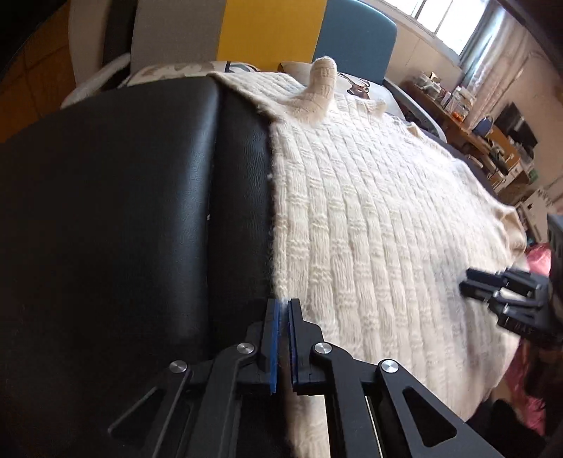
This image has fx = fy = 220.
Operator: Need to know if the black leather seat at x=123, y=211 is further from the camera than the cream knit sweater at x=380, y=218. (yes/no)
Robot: no
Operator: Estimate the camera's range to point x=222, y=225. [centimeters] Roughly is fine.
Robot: around 15 cm
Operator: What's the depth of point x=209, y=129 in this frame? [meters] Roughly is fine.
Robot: around 0.21 m
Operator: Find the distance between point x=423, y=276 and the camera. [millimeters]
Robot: around 164 mm
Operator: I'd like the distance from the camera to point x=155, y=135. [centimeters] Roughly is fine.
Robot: around 19 cm
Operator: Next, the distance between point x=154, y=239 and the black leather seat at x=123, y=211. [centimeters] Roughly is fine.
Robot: around 4 cm
